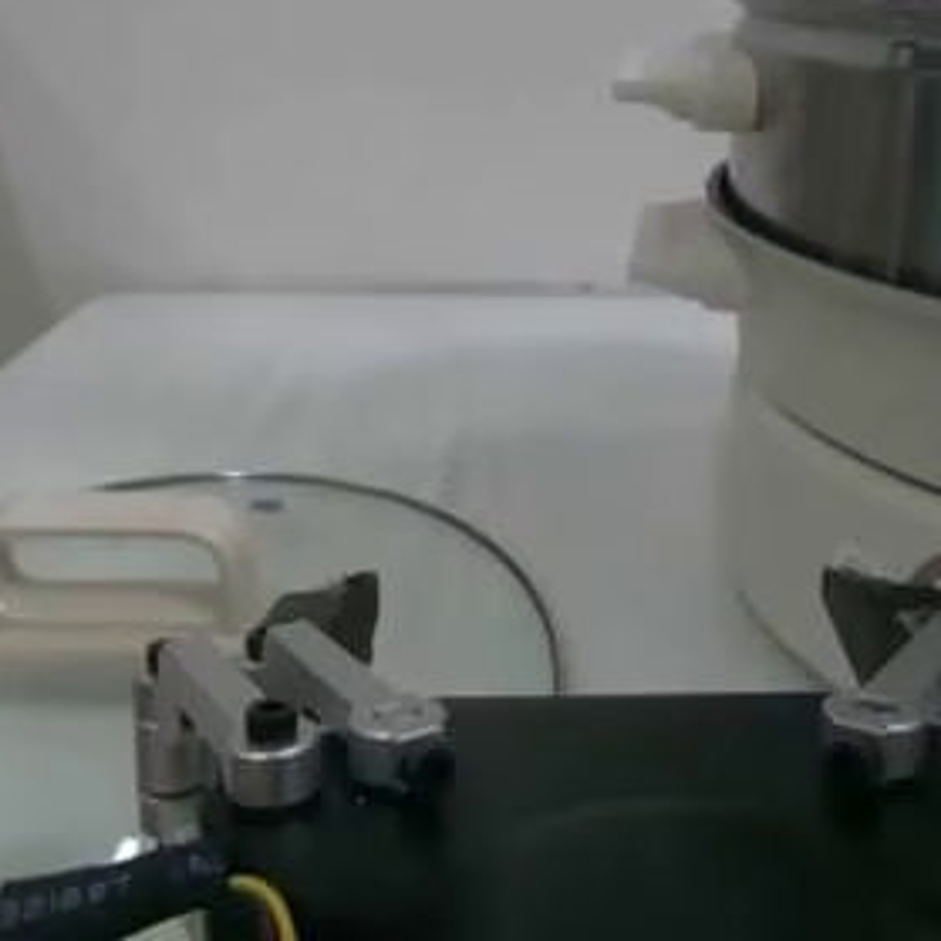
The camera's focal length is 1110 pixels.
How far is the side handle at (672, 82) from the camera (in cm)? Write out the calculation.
Actual size ≈ 4.6 cm
Endpoints: (612, 82), (760, 82)
Apparent size = 760 - 612 = 148 px
Depth = focal length × actual size / apparent size = 1110 × 4.6 / 148 = 34.5 cm
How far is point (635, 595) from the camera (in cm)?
42.1
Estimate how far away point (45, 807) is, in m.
0.321
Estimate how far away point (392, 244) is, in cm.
74.8
